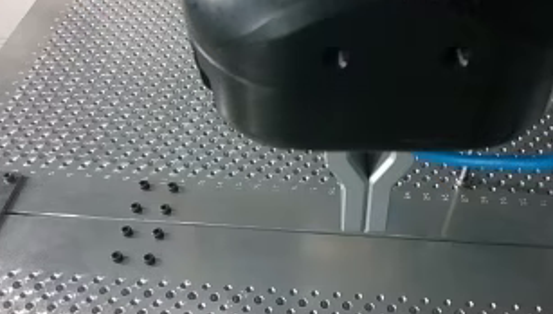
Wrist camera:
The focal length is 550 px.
which of the spot at (72, 255) and the spot at (159, 134) does the camera see from farther away The spot at (159, 134)
Let me know the depth of the spot at (326, 257). 51.7cm
Estimate the camera's range to the spot at (173, 125). 65.5cm
